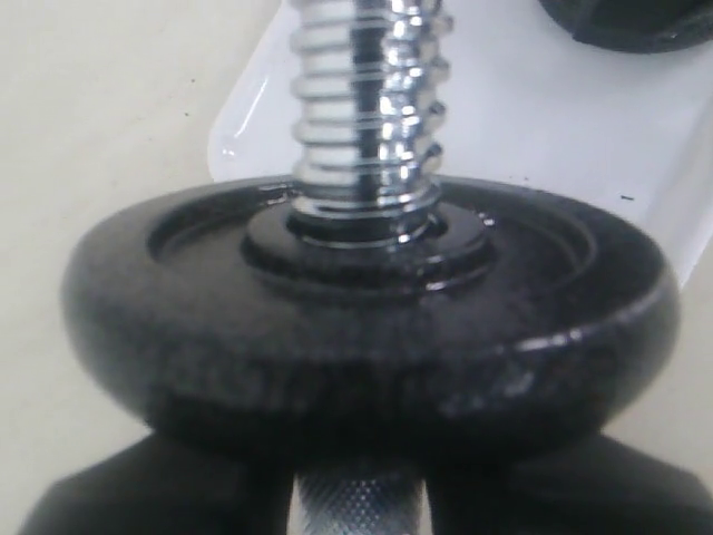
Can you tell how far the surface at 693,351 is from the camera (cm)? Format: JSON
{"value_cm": 19.8}
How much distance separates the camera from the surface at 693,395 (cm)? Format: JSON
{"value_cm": 19.5}
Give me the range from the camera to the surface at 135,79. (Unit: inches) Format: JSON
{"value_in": 12.1}
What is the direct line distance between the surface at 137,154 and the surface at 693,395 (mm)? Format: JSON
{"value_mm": 274}
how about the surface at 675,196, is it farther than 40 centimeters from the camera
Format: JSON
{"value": false}
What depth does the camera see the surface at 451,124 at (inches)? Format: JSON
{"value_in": 9.7}
